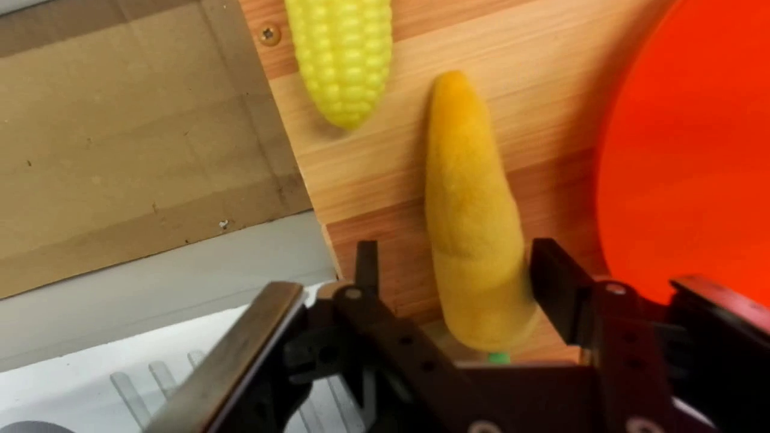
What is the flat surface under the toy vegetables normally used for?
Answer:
A wooden surface like this is normally used for putting things on or working on.
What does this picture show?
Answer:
A dark gripper is reaching around an orange-yellow carrot-shaped toy on a wooden surface, with a yellow toy corn cob and a round red-orange object nearby.
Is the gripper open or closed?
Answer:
It is open.
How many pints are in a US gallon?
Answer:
8 pints
i wonder if the carrot plush toy @ (472,211) is wider than 72 mm
Answer:
no
